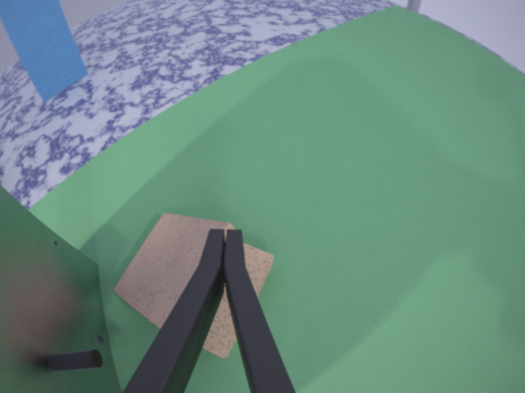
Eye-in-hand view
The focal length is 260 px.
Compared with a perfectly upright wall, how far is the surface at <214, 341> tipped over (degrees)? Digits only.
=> 90
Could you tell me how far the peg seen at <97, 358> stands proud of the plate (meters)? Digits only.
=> 0.03
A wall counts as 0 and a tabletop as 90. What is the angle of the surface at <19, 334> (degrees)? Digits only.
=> 0
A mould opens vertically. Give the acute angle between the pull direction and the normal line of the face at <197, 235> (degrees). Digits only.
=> 29
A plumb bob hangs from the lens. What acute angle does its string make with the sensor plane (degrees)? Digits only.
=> 57
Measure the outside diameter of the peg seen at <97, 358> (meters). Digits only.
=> 0.01
